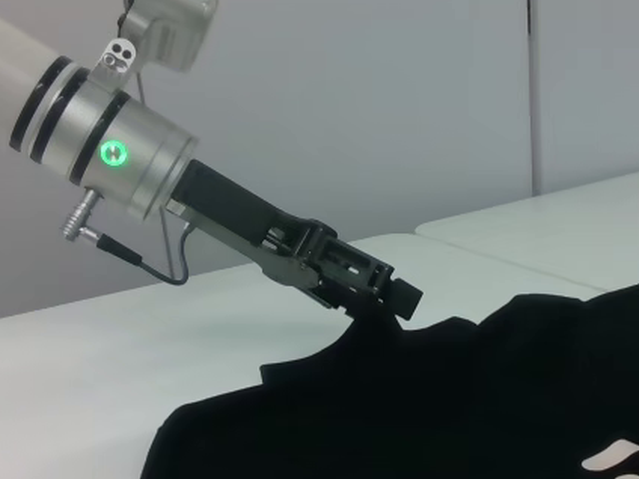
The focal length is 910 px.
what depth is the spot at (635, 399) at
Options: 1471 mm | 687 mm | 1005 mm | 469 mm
469 mm
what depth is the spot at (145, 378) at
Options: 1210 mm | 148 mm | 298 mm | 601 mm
601 mm
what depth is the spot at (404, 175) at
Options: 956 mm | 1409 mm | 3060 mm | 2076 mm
956 mm
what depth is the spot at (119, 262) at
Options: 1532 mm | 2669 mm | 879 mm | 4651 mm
879 mm
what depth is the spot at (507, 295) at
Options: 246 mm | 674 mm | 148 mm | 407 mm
674 mm
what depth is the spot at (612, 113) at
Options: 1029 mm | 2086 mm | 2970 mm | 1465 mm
1029 mm
